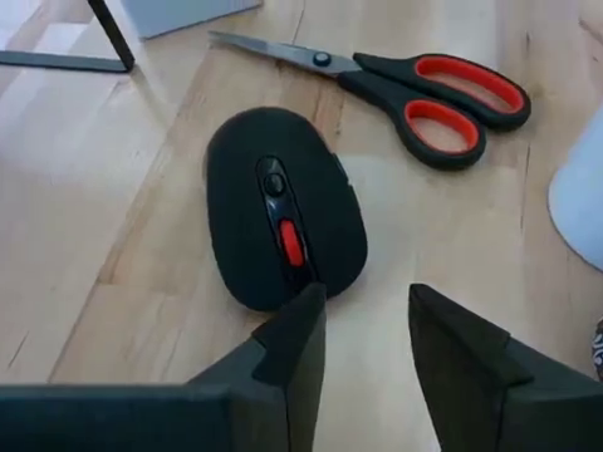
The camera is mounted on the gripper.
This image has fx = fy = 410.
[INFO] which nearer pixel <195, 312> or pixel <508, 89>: pixel <195, 312>
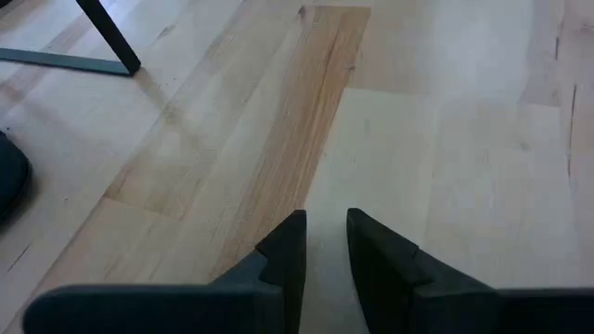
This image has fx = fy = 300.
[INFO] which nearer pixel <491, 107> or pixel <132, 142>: pixel <491, 107>
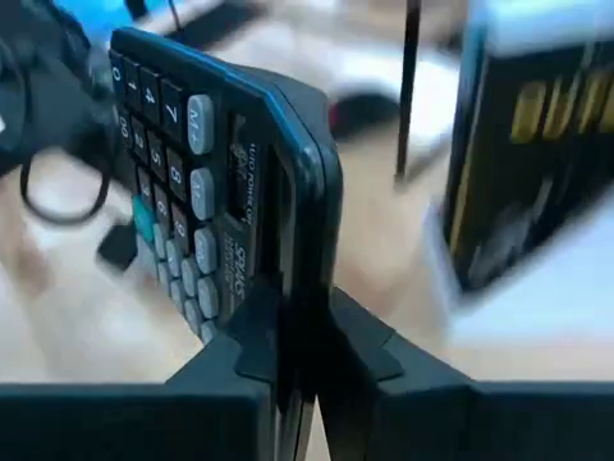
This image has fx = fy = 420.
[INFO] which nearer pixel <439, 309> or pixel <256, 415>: pixel <256, 415>
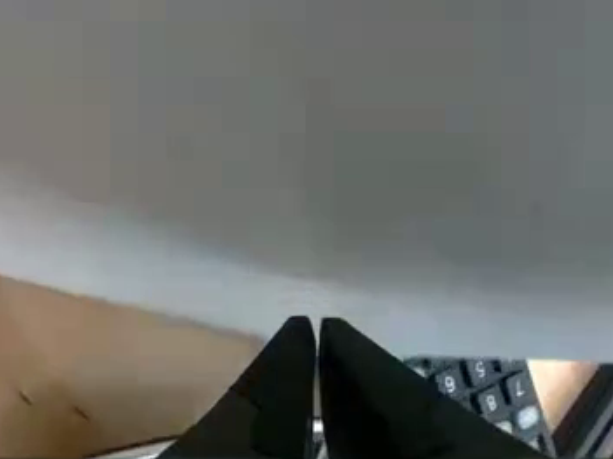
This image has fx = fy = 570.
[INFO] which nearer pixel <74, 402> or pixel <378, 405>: pixel <378, 405>
